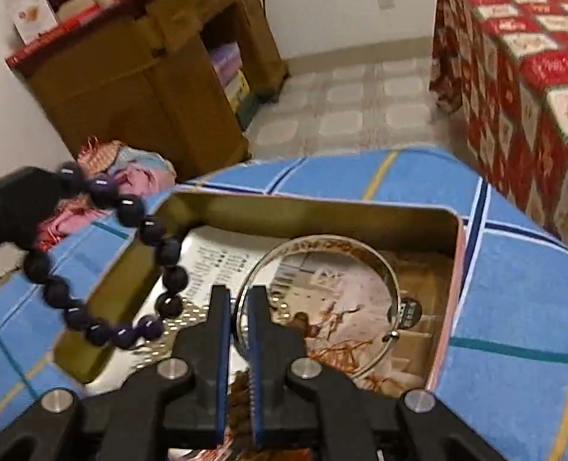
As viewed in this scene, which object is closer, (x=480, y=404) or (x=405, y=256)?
(x=480, y=404)

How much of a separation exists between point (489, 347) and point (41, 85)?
1.430m

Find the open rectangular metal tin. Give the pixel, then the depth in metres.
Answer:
(438, 225), 0.177 metres

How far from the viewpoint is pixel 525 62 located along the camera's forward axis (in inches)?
14.78

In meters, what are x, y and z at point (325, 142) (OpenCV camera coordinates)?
(0.171, -0.350, 1.458)

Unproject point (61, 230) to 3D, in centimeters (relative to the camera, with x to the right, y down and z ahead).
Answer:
(-69.1, 1.1, 100.9)

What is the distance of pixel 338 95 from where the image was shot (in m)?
1.718

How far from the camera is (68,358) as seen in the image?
0.626 ft

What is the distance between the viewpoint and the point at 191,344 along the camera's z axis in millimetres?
89

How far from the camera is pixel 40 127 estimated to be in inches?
44.33

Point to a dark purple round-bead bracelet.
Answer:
(118, 274)

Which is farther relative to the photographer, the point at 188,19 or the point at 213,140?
the point at 213,140

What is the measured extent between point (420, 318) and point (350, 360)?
4.1 cm

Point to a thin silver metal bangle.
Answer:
(332, 245)

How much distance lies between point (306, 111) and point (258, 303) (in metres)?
1.690

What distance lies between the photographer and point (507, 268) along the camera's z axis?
180 millimetres

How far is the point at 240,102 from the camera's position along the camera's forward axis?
162.3 centimetres

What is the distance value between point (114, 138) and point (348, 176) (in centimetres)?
112.7

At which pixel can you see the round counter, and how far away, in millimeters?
(535, 334), 148 millimeters

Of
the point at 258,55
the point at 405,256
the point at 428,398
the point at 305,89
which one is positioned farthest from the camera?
the point at 305,89

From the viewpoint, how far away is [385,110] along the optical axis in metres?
1.505
